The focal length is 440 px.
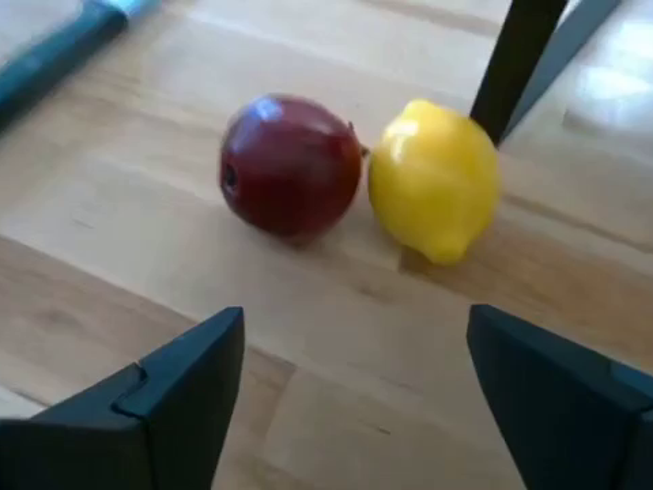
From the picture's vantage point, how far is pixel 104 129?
0.189m

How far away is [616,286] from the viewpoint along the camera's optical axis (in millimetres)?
161

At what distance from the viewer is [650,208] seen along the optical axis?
6.95 inches

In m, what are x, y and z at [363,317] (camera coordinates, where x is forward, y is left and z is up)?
(0.154, -0.013, -0.025)

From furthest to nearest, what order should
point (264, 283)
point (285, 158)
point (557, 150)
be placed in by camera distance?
1. point (557, 150)
2. point (264, 283)
3. point (285, 158)

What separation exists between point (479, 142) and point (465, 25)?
11.6 centimetres

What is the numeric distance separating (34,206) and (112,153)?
0.036 m

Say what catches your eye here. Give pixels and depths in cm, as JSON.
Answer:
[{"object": "knife", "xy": [8, 82], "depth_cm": 18.6}, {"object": "red fruit", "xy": [291, 165], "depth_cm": 13.6}, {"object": "stand leg", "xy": [516, 61], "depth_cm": 14.8}]

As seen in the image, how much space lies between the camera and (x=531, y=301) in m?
0.158

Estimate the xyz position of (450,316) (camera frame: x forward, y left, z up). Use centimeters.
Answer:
(15.5, -4.4, -2.5)

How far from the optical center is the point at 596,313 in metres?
0.156

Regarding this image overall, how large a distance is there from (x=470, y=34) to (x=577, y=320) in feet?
0.488

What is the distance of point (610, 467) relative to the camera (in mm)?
63

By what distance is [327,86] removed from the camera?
0.203 m

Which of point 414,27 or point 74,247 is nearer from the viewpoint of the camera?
point 74,247

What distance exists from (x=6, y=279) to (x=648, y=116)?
0.274m

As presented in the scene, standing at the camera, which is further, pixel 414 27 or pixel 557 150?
pixel 414 27

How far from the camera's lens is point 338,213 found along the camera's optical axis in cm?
14.6
